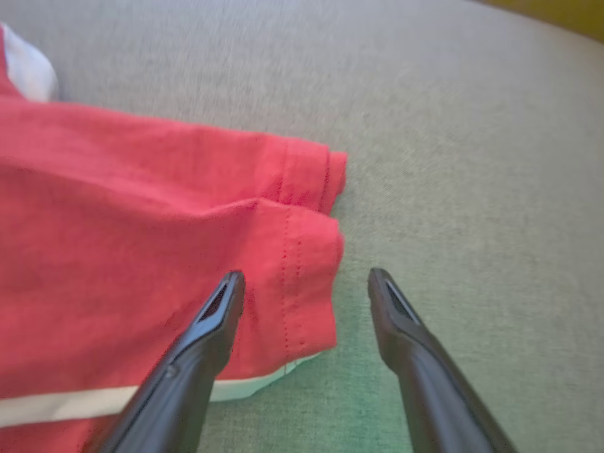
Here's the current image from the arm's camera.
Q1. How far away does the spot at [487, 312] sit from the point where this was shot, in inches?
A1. 5.5 in

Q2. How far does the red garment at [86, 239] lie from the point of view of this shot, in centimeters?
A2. 9.8 cm

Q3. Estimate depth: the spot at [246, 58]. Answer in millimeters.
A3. 185 mm

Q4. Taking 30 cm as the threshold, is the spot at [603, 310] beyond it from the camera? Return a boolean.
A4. False

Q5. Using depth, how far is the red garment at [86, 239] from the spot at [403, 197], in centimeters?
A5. 13.5 cm

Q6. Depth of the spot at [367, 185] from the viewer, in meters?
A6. 0.157 m

